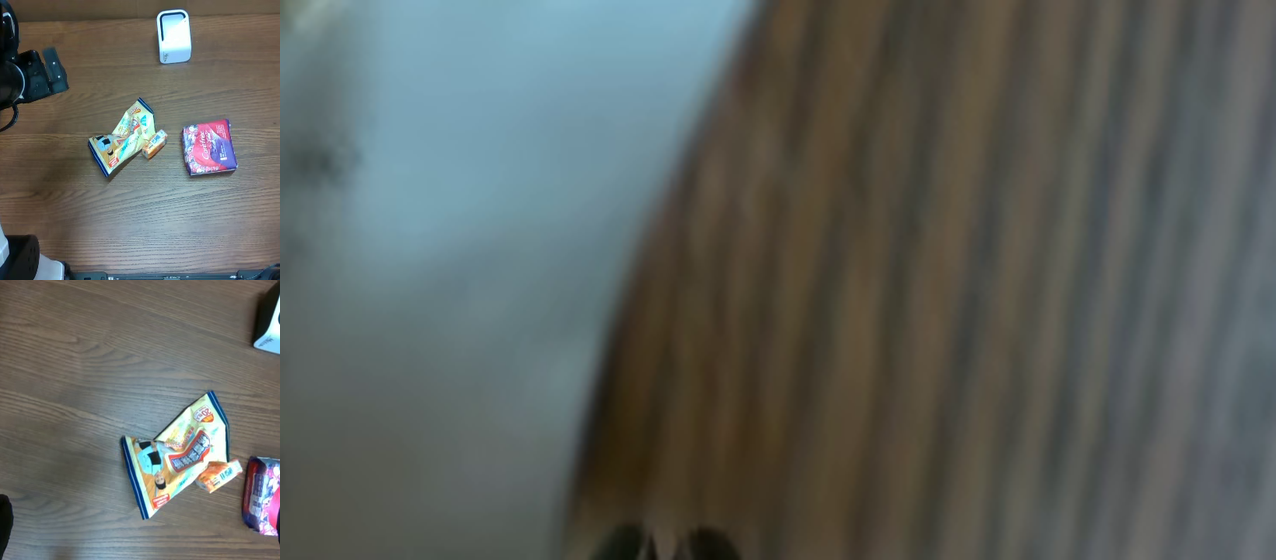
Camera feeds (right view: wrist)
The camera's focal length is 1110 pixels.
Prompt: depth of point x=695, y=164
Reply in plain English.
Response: Estimated at 10.6 cm.

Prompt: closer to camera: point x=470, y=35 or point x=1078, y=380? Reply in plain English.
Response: Looks like point x=470, y=35.

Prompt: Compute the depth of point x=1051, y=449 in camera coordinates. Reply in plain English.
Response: Point x=1051, y=449 sits about 11.4 cm away.

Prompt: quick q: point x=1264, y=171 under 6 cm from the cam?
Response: no

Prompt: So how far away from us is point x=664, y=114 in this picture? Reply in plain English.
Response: 10.2 cm, roughly.

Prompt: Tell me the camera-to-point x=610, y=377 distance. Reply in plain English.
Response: Estimated at 11.3 cm.

